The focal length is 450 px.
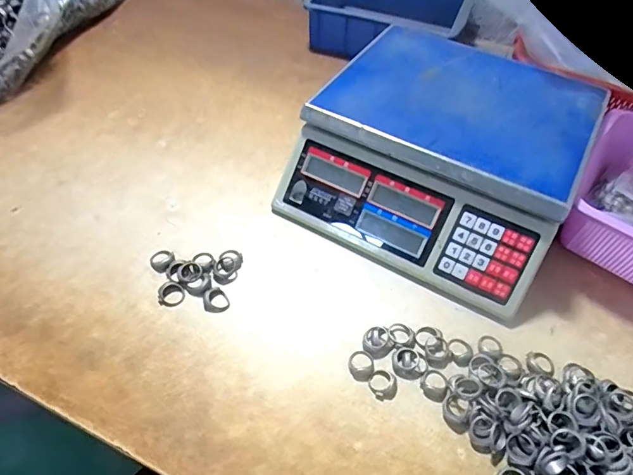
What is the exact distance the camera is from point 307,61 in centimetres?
70.4

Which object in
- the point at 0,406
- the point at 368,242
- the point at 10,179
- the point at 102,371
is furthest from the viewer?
the point at 0,406

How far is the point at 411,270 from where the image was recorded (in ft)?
1.535

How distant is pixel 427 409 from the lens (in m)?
0.388

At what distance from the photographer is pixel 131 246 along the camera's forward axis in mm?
481

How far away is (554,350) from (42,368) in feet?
1.527

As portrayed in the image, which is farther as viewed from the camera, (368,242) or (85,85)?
(85,85)

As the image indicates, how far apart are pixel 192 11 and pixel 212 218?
480 millimetres

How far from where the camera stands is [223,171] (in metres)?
0.566

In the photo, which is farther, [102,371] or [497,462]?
[102,371]

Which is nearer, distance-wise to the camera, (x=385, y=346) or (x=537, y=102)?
(x=385, y=346)

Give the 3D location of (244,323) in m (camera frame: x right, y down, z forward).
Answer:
(-0.069, 0.083, 0.435)

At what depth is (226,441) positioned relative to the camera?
1.205ft

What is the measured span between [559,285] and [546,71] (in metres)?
0.259

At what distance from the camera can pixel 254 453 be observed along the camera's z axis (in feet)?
1.189

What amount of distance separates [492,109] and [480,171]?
0.319 feet

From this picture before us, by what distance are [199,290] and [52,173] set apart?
0.263m

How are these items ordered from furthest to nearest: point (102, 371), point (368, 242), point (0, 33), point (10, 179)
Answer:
point (0, 33) > point (10, 179) > point (368, 242) > point (102, 371)

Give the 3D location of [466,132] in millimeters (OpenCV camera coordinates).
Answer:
(152, -106, 460)

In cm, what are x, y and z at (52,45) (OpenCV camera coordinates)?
(-39.9, -29.0, 68.5)

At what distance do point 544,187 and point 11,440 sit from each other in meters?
1.192

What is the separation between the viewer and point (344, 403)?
15.34 inches

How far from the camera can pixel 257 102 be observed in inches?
25.39
